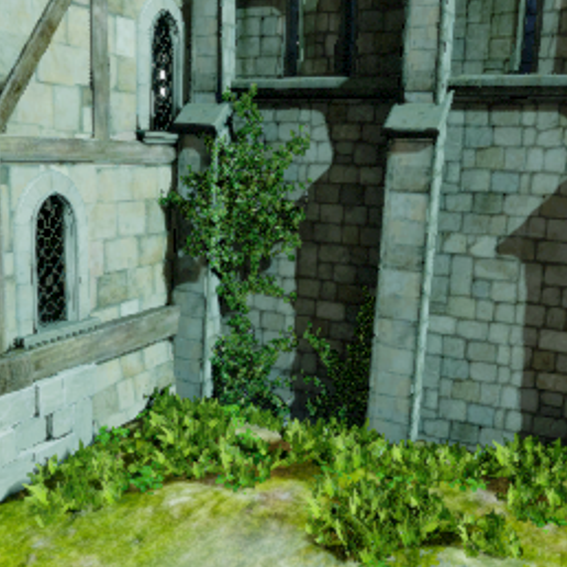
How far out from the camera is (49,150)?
953cm

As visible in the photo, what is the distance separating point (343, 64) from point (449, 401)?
18.3ft

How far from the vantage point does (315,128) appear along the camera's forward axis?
11467mm

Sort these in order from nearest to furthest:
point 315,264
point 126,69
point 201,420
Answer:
point 201,420 < point 126,69 < point 315,264

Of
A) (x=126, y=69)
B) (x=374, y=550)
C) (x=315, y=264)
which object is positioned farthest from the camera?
(x=315, y=264)

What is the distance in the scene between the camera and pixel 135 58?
1098 centimetres

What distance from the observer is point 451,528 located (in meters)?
8.02

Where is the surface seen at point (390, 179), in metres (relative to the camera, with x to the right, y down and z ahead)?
(1.60, -1.54, 10.39)

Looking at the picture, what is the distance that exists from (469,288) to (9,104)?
681 centimetres

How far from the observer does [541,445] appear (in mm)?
10143

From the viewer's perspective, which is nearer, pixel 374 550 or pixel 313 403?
pixel 374 550

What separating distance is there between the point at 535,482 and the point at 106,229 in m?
7.10

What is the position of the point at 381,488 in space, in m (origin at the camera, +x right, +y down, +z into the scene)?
(1.22, 2.54, 8.61)

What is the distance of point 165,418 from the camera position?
1038 cm

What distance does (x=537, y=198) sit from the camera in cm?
999

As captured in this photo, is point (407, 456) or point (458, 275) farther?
point (458, 275)

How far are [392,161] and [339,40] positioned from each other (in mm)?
2306

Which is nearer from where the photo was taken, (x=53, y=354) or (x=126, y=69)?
(x=53, y=354)

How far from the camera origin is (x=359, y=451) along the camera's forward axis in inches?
381

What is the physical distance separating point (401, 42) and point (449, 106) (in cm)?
133

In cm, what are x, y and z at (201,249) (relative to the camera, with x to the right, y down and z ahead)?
(-137, -57, 1195)

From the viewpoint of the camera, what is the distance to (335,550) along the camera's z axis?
785 cm

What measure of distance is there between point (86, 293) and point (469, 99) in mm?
6340
